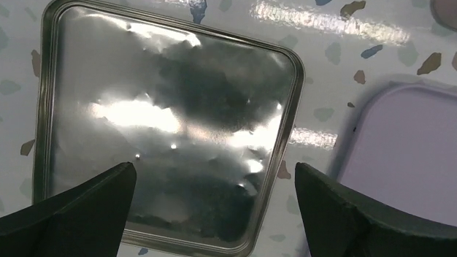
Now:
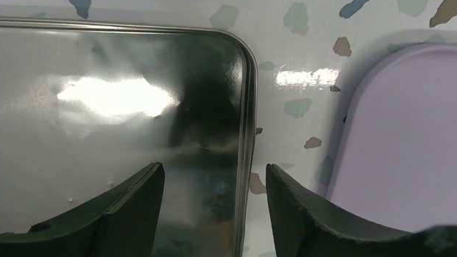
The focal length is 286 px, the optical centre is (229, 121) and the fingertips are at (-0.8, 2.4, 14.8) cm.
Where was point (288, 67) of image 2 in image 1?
[322, 84]
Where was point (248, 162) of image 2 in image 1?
[279, 156]
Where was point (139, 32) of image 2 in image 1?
[230, 40]
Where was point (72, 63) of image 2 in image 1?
[178, 53]
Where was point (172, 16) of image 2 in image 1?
[255, 35]
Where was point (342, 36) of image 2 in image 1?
[361, 69]
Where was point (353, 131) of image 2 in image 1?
[360, 138]
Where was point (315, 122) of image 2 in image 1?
[333, 127]
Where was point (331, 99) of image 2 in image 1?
[347, 112]
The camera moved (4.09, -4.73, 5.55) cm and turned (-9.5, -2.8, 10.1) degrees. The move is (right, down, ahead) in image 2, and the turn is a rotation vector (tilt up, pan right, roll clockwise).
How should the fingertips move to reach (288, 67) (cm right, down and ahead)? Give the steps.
Same point in image 1: (322, 84)
Lens distortion: small
Without the rotation = (322, 84) rotated by (9.5, 2.8, -10.1) degrees = (329, 15)
Parallax in y = 15 - 67 = -52 px
Pixels from centre = 15 - 121 = -106 px
Depth = (focal length * move down - pixels from centre * move ahead) / parallax = (286 * (-4.73) - (-106) * 5.55) / (-52) = (-1352.78 - (-588.3)) / (-52) = -764.48 / (-52) = 14.7 cm
Right of the camera = (x - centre x) * depth / focal length = (288 - 229) * 14.7 / 286 = 3.0 cm
Down from the camera = (y - centre y) * depth / focal length = (67 - 121) * 14.7 / 286 = -2.8 cm
Offset = (right, down, depth) - fingertips = (3.0, -2.8, 14.7) - (-0.8, 2.4, 14.8) = (3.8, -5.2, -0.1) cm
Is that point where the fingertips would close? no
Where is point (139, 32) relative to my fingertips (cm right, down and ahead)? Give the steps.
Same point in image 1: (230, 40)
Lens distortion: small
Without the rotation = (230, 40) rotated by (9.5, 2.8, -10.1) degrees = (225, -14)
Parallax in x = 225 - 139 = 86 px
Pixels from centre = 225 - 229 = -4 px
Depth = (focal length * move right - pixels from centre * move ahead) / parallax = (286 * 4.09 - (-4) * 5.55) / 86 = (1169.74 - (-22.2)) / 86 = 1191.94 / 86 = 13.9 cm
Right of the camera = (x - centre x) * depth / focal length = (139 - 229) * 13.9 / 286 = -4.4 cm
Down from the camera = (y - centre y) * depth / focal length = (32 - 121) * 13.9 / 286 = -4.3 cm
Offset = (right, down, depth) - fingertips = (-4.4, -4.3, 13.9) - (-0.8, 2.4, 14.8) = (-3.6, -6.7, -0.9) cm
Is that point where the fingertips would close? no
